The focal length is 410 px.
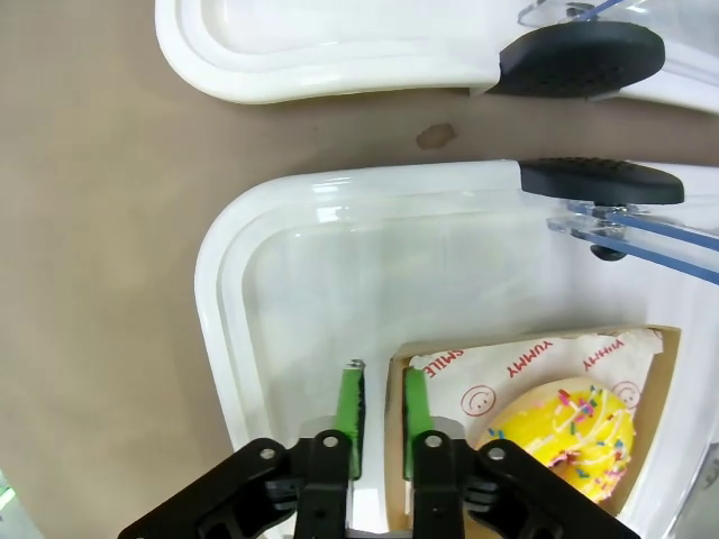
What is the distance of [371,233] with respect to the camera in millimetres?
161

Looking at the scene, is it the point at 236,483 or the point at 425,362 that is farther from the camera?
the point at 425,362

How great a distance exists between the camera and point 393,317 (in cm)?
17.4

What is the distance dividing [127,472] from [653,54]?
0.33 meters

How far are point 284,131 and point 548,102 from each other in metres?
0.12

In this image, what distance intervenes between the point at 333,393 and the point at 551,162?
137 mm

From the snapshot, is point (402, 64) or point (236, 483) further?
point (402, 64)

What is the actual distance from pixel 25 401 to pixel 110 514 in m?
0.10

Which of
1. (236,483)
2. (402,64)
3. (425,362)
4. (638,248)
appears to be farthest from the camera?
(425,362)

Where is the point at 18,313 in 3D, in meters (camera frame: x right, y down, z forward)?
(-0.203, 0.021, 0.179)

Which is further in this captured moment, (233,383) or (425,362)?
(425,362)

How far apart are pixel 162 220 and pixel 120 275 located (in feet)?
0.12

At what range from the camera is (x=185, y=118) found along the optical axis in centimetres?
15.6

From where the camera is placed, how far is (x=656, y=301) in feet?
0.57

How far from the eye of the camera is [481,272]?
168 millimetres

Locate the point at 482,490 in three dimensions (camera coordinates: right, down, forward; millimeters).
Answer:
(31, 53, 90)

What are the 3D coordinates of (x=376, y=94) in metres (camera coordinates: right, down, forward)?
(0.007, -0.076, 0.156)

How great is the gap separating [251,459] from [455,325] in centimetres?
11.1

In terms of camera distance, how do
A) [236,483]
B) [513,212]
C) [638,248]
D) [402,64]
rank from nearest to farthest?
1. [236,483]
2. [638,248]
3. [402,64]
4. [513,212]

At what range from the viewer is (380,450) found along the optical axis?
7.66 inches

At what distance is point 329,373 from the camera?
181 mm

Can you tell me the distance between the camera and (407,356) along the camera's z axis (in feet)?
0.55

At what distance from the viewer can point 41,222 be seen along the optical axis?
166 mm
